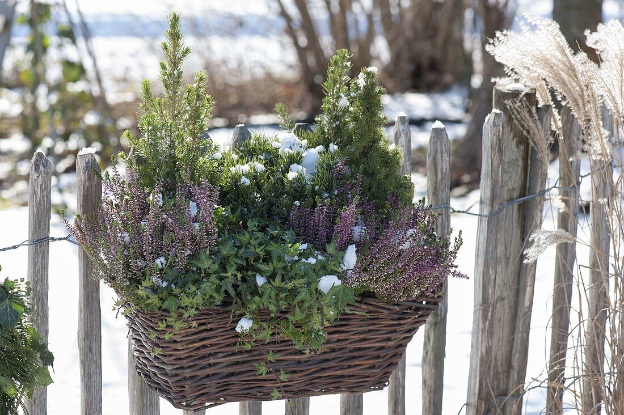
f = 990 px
Tell me the distance from the viewpoint to the hanging planter basket at (x=234, y=371). In metres, please. Answer in JSON.
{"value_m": 1.51}
What's the span of the basket rim along its longest direction in metres? Answer in JSON.
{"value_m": 0.49}
What is the length of the hanging planter basket at (x=234, y=371) at its widest or tallest, whichever is longer in metres? Answer in JSON.
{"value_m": 0.47}
Calculate the distance from the hanging planter basket at (x=234, y=371) to the basket rim at (x=358, y=298). In metres, please. Answer in JSON.
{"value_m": 0.22}
Range to the basket rim in metres? Answer in JSON.
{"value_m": 1.50}
